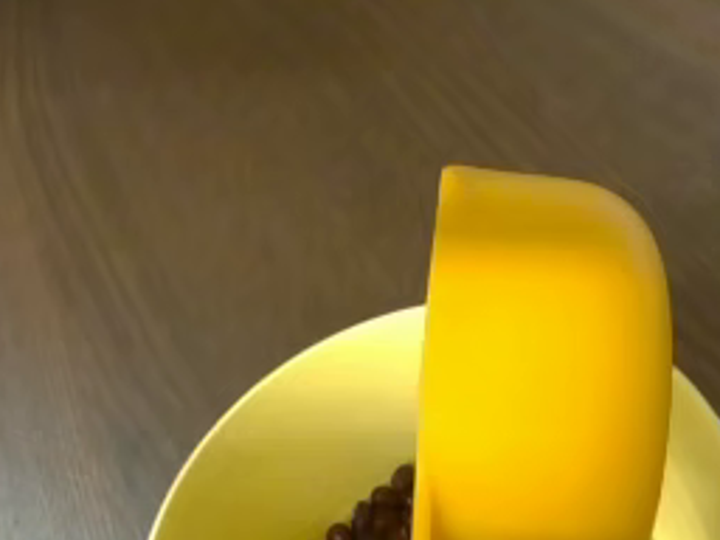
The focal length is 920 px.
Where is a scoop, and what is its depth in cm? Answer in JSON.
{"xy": [544, 412], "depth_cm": 10.1}
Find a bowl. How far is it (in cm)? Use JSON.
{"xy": [313, 437], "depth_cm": 21.7}
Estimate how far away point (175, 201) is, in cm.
41.3
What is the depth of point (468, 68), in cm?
41.9
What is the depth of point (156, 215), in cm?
41.1
